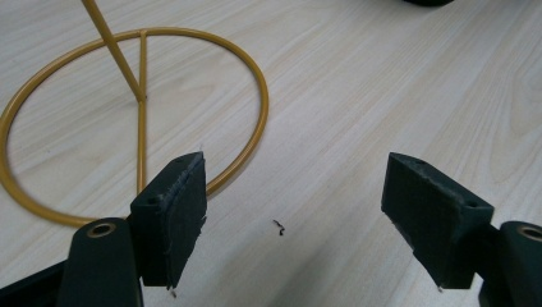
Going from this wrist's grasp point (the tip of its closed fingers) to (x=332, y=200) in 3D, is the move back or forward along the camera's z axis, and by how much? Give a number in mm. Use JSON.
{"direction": "forward", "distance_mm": 31}

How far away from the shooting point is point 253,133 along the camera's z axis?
0.540ft

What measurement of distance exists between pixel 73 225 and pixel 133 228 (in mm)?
94

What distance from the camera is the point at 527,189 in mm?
149

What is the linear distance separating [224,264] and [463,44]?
0.783 ft

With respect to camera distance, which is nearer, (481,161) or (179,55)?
(481,161)

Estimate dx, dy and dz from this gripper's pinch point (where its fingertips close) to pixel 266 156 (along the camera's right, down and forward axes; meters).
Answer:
(-0.012, -0.006, 0.045)

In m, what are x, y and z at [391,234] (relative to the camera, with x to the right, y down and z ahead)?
(0.059, 0.040, 0.135)

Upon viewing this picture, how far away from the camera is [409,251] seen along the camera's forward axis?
131 mm

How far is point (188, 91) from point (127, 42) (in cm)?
7.6

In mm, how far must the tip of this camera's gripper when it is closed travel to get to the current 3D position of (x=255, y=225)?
41

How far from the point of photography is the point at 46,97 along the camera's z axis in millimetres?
182

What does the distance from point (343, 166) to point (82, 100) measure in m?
0.17

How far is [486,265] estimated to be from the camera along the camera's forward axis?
0.217 ft

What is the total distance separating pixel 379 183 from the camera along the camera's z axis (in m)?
0.15

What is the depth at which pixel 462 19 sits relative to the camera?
23.5 cm

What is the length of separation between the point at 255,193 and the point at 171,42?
143mm

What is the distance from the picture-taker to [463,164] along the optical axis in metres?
0.16

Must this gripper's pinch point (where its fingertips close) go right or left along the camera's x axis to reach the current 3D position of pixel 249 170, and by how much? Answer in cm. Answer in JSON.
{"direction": "left", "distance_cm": 2.1}

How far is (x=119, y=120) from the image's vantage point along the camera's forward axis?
17.1 centimetres

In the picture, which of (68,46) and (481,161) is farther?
(68,46)

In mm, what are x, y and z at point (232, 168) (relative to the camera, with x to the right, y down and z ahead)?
(-21, 8, 152)

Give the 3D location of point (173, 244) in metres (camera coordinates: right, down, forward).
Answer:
(-0.025, 0.023, 0.071)

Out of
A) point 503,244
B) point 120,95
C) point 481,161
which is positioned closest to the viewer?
point 503,244

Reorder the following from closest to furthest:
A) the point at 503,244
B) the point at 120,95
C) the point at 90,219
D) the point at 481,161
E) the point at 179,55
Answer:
the point at 503,244
the point at 90,219
the point at 481,161
the point at 120,95
the point at 179,55

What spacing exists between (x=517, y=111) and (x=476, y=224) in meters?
0.17

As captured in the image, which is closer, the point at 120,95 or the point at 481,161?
the point at 481,161
